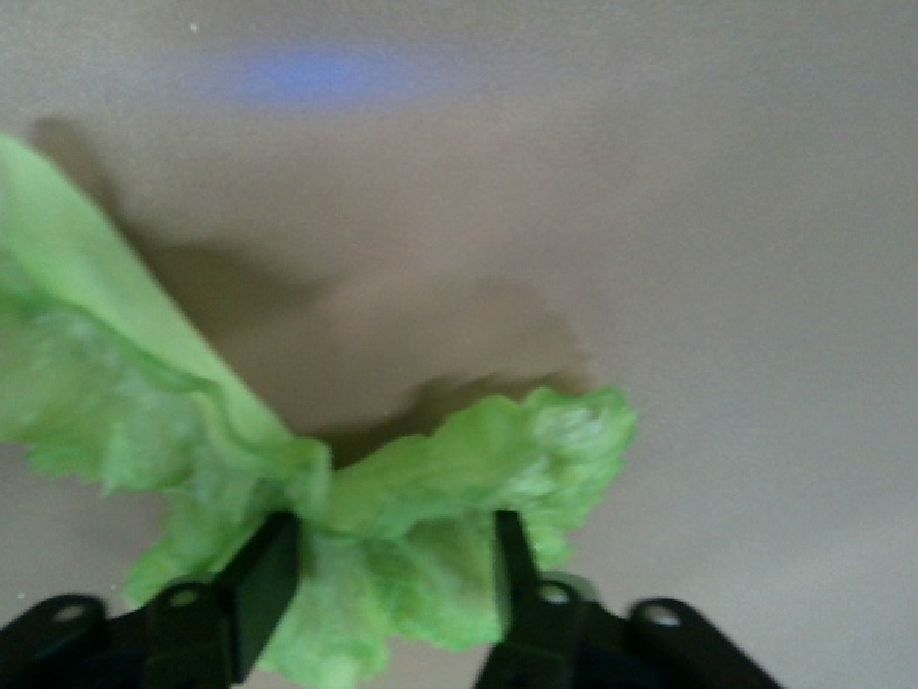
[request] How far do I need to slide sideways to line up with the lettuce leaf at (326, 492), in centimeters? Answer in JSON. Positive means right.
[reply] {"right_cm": -1.4}
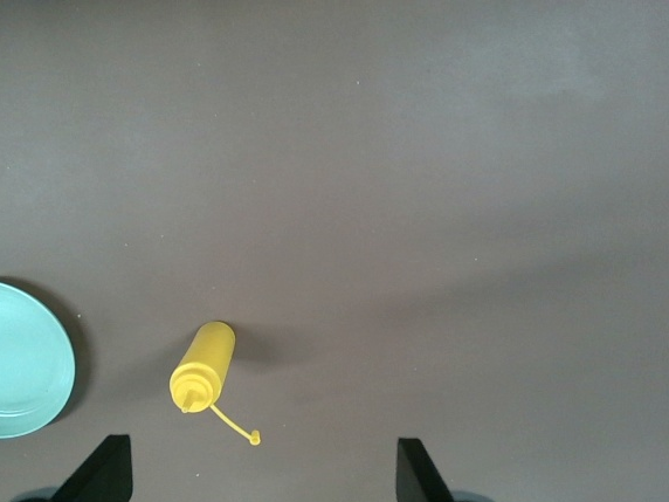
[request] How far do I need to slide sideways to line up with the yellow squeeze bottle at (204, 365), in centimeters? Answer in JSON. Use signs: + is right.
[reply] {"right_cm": -7.3}
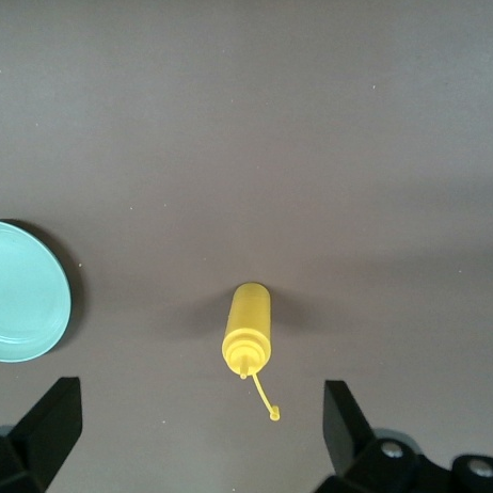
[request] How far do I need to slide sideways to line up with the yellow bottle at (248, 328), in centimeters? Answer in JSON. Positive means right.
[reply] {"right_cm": 2.7}
